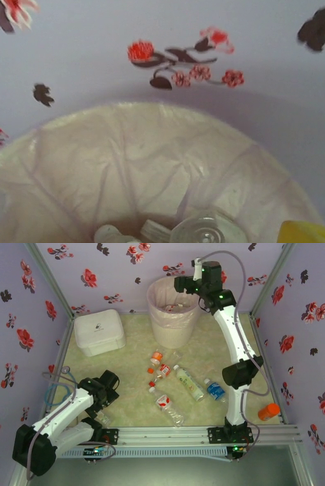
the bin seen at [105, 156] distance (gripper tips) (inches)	9.0
